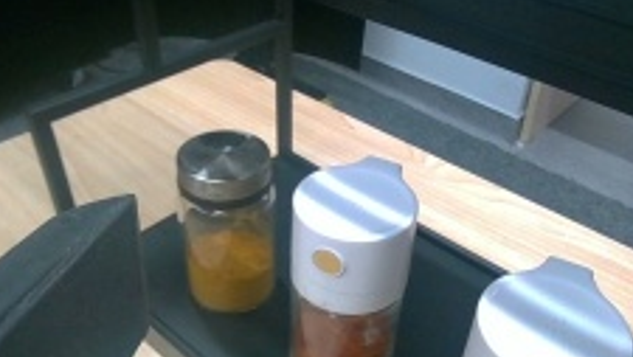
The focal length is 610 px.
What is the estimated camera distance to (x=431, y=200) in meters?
0.557

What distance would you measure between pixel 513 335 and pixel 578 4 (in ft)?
0.601

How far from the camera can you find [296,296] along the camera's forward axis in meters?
0.331

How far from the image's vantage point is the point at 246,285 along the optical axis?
418 mm

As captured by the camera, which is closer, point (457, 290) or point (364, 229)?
point (364, 229)

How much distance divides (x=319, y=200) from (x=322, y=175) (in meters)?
0.018

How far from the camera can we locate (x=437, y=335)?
418 mm

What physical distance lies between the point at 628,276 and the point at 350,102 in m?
1.591

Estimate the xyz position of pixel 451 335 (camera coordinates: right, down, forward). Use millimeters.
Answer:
(94, 109, 418)

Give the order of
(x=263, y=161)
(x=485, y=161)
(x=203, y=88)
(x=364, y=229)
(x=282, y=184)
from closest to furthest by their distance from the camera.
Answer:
(x=364, y=229)
(x=263, y=161)
(x=282, y=184)
(x=203, y=88)
(x=485, y=161)

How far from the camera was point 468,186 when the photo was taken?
0.574 meters

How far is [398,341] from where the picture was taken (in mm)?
413

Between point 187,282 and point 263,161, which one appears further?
point 187,282

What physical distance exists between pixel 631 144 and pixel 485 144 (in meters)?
0.465

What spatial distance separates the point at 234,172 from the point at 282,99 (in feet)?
0.582

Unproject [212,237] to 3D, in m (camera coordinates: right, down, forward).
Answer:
(-0.065, 0.037, 0.391)

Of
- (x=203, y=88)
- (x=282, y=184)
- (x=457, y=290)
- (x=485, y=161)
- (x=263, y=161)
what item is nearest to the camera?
(x=263, y=161)

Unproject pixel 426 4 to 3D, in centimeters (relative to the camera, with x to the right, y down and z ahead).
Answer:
(7.0, -11.1, 38.5)

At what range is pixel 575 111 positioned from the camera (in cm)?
200.5

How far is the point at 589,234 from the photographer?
0.518m

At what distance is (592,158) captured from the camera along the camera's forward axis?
1774 millimetres

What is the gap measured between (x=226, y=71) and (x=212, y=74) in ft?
0.060

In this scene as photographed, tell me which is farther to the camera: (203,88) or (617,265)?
(203,88)
